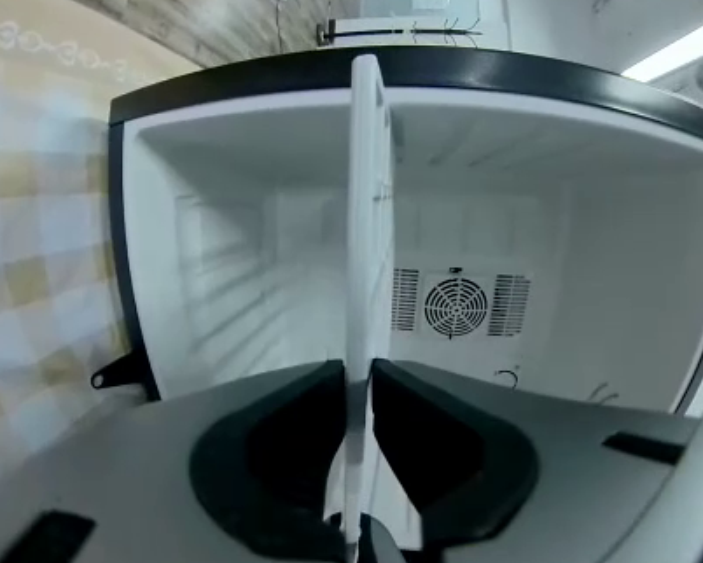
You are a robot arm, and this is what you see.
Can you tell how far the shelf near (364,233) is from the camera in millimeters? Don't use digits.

Ninety-five millimetres

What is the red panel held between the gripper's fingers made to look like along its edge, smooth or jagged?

The panel is white, with a smooth edge.

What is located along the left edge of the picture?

It is a piece of checked fabric in pale yellow and white.

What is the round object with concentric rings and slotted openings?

A fan grille.

